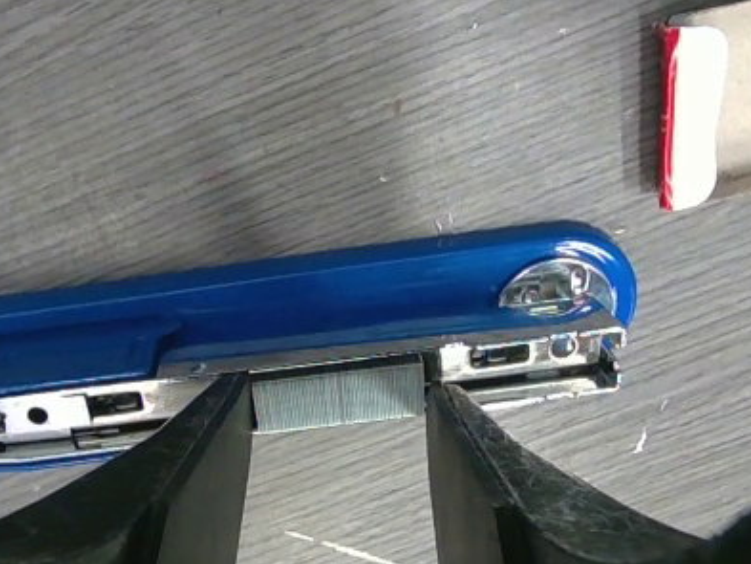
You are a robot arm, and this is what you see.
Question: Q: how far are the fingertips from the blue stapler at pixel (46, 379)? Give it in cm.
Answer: 5.7

